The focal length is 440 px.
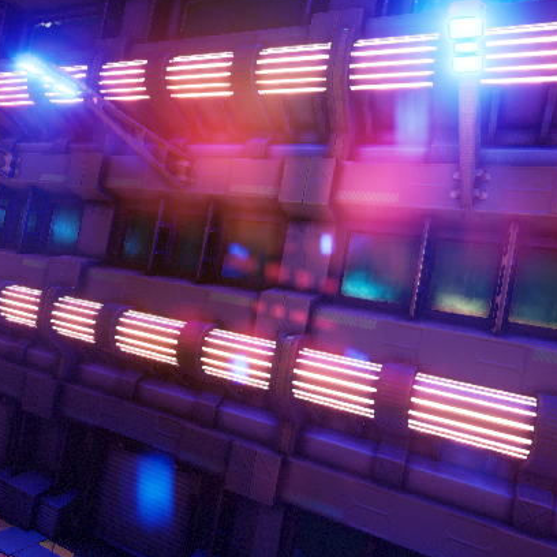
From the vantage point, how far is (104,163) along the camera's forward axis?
913cm

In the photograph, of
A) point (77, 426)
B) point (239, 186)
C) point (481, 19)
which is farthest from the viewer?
point (77, 426)

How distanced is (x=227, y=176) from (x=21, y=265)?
5400mm

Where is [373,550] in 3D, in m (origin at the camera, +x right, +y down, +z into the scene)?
(1.38, 3.94, 6.10)

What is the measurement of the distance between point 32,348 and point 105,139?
4.86 meters

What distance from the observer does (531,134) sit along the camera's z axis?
6.29 meters

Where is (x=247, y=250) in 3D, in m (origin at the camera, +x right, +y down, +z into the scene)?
(-0.57, -0.51, 8.30)

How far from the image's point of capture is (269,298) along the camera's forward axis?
23.0ft

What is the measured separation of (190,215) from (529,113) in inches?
237

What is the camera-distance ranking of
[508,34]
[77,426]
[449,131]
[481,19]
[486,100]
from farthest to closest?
[77,426], [449,131], [486,100], [508,34], [481,19]

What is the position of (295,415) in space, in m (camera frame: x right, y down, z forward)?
(0.26, 2.09, 6.54)

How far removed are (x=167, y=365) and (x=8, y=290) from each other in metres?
4.19

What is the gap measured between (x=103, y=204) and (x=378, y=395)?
23.7 ft

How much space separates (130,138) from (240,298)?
302 centimetres

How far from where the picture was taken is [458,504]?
5.81 meters

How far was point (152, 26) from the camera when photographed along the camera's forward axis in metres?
9.45

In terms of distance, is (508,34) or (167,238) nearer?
(508,34)

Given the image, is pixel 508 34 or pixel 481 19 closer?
pixel 481 19

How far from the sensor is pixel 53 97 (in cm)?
953

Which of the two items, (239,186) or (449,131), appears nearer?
(449,131)

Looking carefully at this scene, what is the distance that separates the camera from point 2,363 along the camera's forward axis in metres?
9.67

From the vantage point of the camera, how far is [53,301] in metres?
8.45

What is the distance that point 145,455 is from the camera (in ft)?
27.5
